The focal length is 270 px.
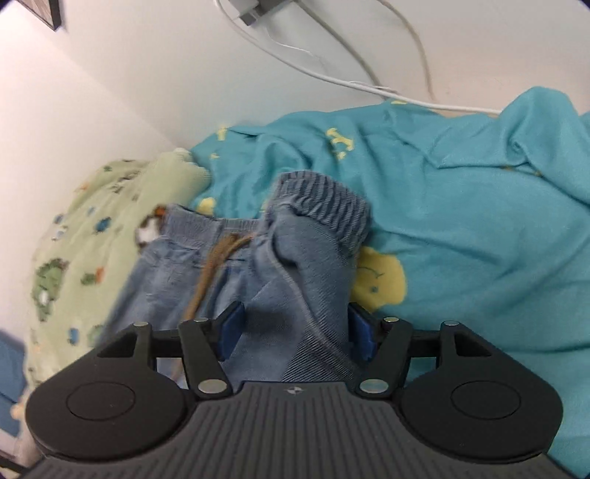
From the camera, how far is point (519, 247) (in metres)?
0.113

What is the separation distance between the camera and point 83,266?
0.482 meters

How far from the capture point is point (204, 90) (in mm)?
531

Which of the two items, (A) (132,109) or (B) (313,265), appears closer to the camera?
(B) (313,265)

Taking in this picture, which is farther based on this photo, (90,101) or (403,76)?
(90,101)

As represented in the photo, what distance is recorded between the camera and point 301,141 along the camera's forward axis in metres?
0.290

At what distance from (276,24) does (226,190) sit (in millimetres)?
238

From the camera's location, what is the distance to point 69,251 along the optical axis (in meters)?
0.518

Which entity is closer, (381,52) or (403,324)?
(403,324)

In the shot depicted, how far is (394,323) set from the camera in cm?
9.0

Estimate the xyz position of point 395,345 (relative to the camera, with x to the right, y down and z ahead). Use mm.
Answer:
(30, 32, 75)

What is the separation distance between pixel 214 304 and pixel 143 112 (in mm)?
1011

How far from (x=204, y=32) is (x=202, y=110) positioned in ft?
0.976

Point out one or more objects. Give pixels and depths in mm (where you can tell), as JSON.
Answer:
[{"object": "ribbed elastic waistband", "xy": [325, 210], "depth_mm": 150}, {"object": "teal sheet", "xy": [479, 228], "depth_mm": 133}, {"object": "brown drawstring", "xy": [210, 272], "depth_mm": 234}, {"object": "trousers", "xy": [266, 287]}]

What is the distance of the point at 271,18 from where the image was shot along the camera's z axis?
0.890ft

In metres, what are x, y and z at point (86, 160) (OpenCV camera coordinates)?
(-0.860, -0.326, 0.849)

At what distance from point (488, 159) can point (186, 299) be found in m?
0.273

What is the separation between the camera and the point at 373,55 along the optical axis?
26.1 centimetres
